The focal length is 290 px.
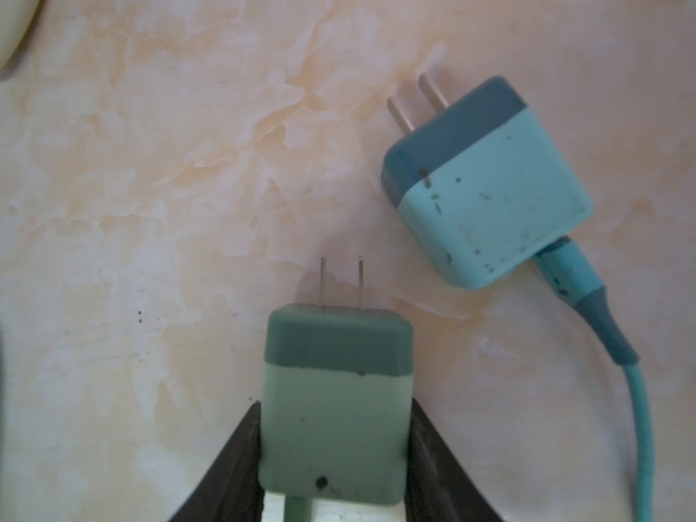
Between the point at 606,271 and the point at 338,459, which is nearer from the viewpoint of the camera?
the point at 338,459

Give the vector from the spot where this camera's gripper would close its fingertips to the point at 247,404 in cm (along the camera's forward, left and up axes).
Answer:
(1.0, 3.0, -0.2)

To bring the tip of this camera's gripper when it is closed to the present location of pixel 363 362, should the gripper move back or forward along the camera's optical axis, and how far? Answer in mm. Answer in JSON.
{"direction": "back", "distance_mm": 19}

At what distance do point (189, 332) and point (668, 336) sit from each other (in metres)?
0.16

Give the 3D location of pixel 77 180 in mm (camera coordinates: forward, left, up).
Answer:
(116, 115, 32)

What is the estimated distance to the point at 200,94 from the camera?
115 millimetres

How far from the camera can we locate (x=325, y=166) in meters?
0.11

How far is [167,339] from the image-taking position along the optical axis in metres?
0.11

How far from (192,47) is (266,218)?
0.08m

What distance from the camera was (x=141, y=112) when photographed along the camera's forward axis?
0.382ft

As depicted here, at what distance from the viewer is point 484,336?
10.3 centimetres

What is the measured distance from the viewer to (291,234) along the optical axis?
0.11 m

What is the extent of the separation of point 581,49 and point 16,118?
233 millimetres

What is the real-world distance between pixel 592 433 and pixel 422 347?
57mm

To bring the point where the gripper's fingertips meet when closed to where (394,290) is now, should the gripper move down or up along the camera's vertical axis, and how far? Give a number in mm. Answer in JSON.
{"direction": "up", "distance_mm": 37}

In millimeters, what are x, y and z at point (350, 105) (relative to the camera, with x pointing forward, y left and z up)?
(111, -1, 57)

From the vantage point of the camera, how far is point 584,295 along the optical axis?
0.09 metres

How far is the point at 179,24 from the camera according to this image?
0.12 m

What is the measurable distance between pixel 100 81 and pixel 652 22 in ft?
0.71

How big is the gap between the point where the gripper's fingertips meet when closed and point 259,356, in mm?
32

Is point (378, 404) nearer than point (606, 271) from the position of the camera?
Yes

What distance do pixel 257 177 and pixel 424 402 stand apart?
0.10 metres

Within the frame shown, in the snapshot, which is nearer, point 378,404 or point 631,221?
point 378,404

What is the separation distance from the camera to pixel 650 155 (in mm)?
103

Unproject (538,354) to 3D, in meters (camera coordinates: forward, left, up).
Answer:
(0.102, -0.063, -0.029)
